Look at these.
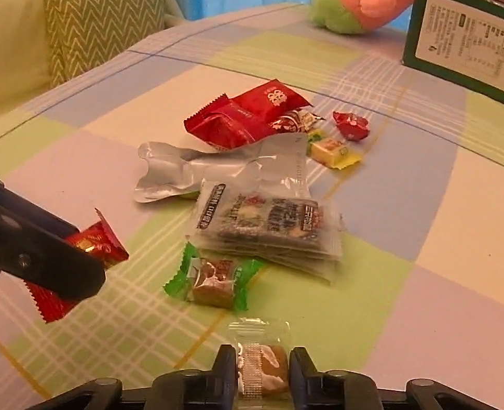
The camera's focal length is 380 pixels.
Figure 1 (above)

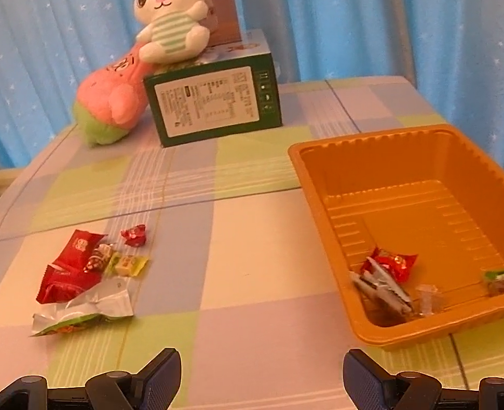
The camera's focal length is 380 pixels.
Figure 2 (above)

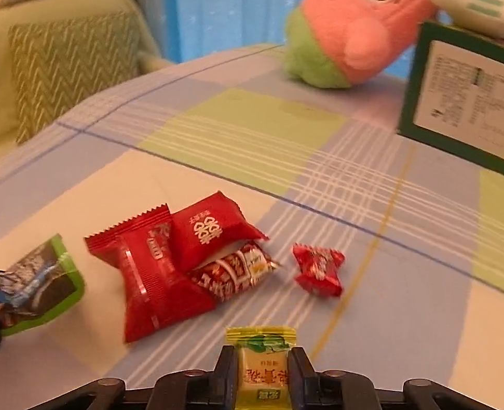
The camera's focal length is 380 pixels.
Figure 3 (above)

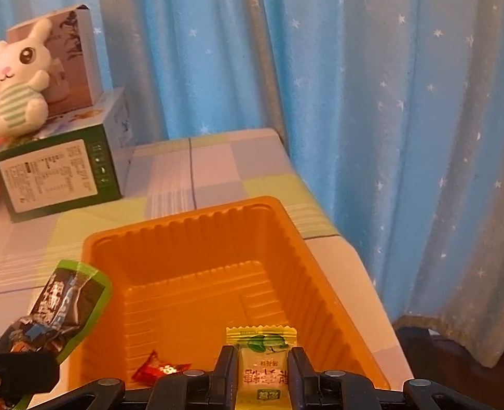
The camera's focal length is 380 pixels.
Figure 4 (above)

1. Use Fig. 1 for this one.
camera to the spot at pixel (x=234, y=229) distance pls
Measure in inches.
7.8 in
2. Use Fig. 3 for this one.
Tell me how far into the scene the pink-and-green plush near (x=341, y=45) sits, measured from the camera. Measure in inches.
16.2 in
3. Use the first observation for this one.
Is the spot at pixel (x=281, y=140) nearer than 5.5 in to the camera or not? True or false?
false
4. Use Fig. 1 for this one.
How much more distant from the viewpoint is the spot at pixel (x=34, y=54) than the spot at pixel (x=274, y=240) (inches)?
33.7 in
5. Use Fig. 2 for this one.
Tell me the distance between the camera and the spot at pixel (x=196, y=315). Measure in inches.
13.5 in
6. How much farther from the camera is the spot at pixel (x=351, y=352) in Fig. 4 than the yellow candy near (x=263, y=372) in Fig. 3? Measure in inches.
4.6 in
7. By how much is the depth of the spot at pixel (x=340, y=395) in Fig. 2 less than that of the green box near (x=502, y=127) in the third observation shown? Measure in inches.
2.4 in
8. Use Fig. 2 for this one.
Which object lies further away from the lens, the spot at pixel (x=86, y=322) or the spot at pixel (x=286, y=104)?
the spot at pixel (x=286, y=104)
